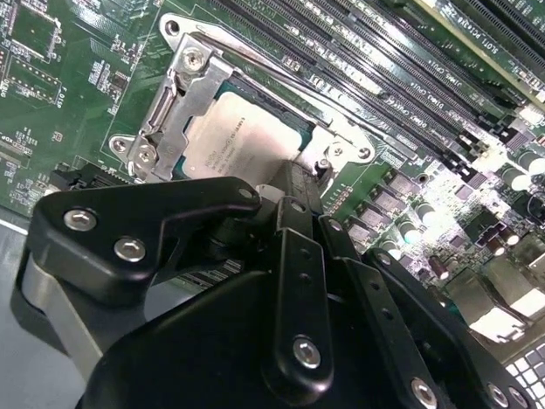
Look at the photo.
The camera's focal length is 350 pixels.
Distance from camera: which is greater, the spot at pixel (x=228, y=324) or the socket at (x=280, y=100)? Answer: socket at (x=280, y=100)
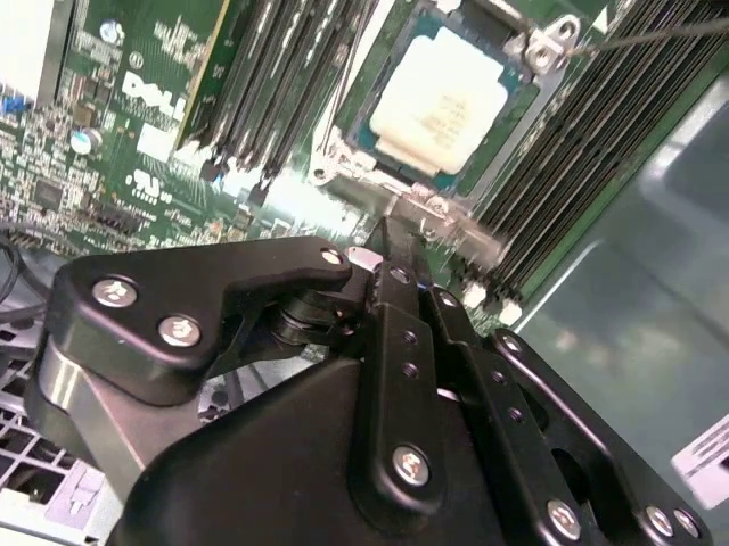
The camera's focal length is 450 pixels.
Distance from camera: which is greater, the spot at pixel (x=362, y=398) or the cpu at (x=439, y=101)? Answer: cpu at (x=439, y=101)
